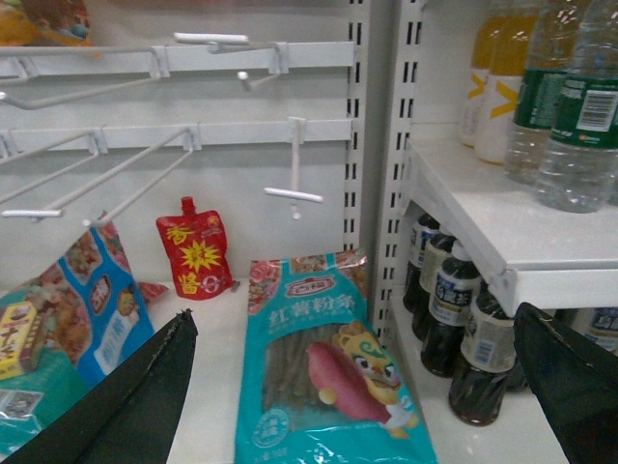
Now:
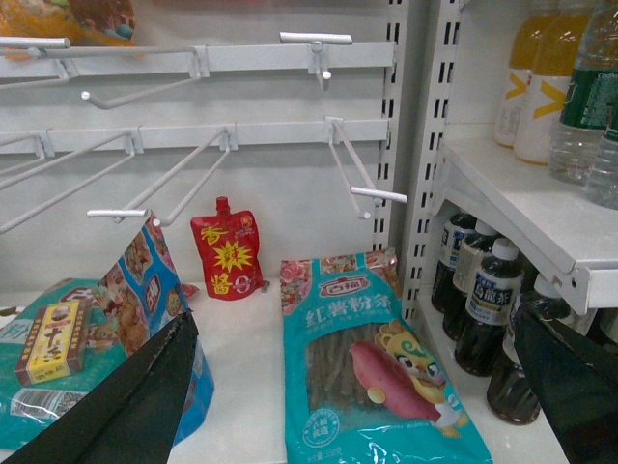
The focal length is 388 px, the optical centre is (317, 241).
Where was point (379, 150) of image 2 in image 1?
[346, 150]
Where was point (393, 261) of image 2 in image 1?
[363, 261]
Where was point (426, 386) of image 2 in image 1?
[380, 387]
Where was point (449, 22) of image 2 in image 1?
[411, 22]
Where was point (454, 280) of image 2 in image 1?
[420, 281]
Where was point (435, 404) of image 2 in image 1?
[386, 405]
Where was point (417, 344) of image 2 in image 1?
[376, 345]
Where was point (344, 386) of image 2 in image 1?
[298, 386]
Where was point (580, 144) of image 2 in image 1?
[532, 144]
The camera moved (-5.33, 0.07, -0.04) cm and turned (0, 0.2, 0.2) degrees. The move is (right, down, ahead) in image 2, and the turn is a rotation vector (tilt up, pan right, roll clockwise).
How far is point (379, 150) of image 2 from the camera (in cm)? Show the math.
In image 1: (346, 150)
Lens distortion: small
With the camera's turn undone = (346, 150) rotated by (0, -0.2, -0.2) degrees = (344, 150)
Disparity in x = 344 - 379 = -35 px
Pixels from centre = 344 - 317 = 27 px
Depth = (focal length * move right - pixels from centre * move ahead) / disparity = (388 * (-5.33) - 27 * (-0.04)) / (-35) = (-2068.04 - (-1.08)) / (-35) = -2066.96 / (-35) = 59.1 cm
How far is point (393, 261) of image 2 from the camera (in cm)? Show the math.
In image 1: (363, 261)
Lens distortion: small
With the camera's turn undone = (363, 261) rotated by (0, -0.2, -0.2) degrees = (362, 261)
Disparity in x = 362 - 393 = -31 px
Pixels from centre = 362 - 317 = 45 px
Depth = (focal length * move right - pixels from centre * move ahead) / disparity = (388 * (-5.33) - 45 * (-0.04)) / (-31) = (-2068.04 - (-1.8)) / (-31) = -2066.24 / (-31) = 66.7 cm
